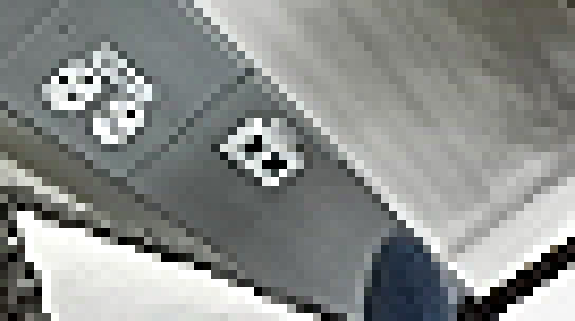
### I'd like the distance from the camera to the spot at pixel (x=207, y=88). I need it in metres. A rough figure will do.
~0.49 m.

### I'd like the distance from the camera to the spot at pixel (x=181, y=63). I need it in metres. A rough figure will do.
~0.47 m.

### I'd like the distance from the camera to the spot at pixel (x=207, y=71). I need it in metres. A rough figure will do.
~0.49 m.

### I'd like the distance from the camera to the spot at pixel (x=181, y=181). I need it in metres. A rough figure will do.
~0.53 m.

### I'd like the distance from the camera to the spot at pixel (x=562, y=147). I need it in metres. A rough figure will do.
~0.78 m.

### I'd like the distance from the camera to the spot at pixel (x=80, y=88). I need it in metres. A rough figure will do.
~0.45 m.

